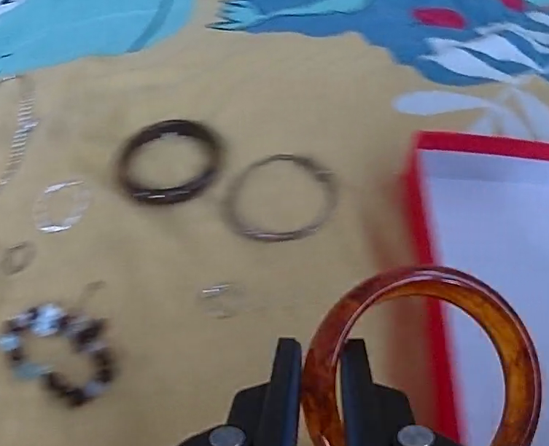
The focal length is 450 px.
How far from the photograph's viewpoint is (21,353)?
0.709 feet

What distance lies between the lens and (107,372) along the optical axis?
212mm

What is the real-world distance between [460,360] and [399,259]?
68mm

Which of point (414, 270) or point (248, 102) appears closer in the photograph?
point (414, 270)

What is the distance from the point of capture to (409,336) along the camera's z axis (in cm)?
22.0

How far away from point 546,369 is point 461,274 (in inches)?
5.26

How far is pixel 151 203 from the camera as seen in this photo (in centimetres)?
28.3

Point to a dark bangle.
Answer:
(170,172)

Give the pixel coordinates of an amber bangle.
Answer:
[423,371]

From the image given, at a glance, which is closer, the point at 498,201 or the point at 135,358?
the point at 135,358

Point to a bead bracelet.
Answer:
(60, 360)

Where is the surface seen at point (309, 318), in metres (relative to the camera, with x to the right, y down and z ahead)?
(0.018, 0.050, 0.230)

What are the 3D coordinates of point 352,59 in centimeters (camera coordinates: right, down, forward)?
(6.6, -14.4, 37.0)

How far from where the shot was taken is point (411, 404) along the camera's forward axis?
19.8cm

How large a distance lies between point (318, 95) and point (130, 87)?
6.22 inches

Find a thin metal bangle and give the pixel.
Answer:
(283, 207)

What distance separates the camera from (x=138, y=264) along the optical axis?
25.4 cm

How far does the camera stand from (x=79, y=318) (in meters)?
0.231

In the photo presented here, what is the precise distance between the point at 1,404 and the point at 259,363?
14.7 cm

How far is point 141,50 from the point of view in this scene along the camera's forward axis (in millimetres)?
392

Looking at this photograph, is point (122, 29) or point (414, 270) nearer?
point (414, 270)
